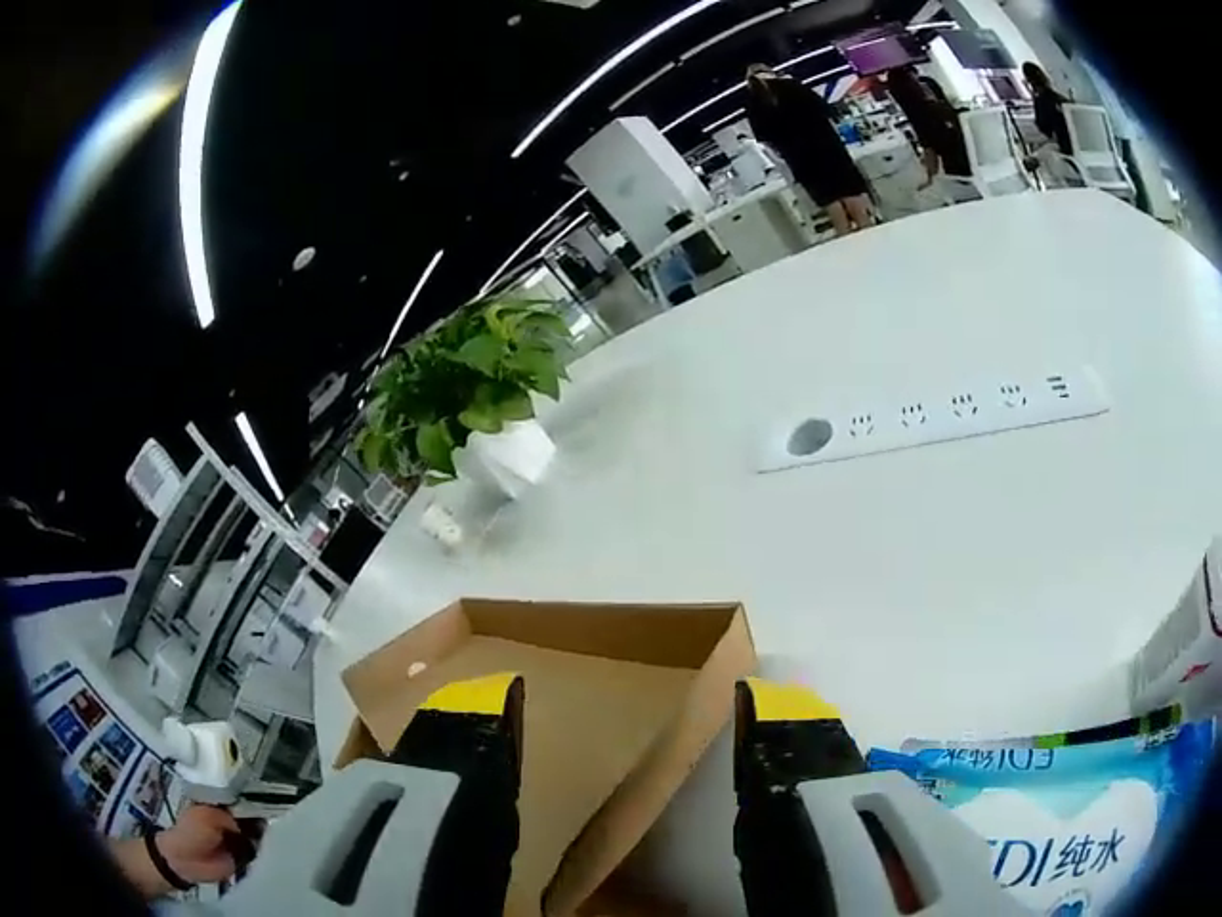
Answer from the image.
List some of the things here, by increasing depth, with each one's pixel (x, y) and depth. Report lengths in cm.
1. green potted plant: [470, 381], 49.9 cm
2. monitor: [352, 541], 214.8 cm
3. white chair: [382, 497], 423.4 cm

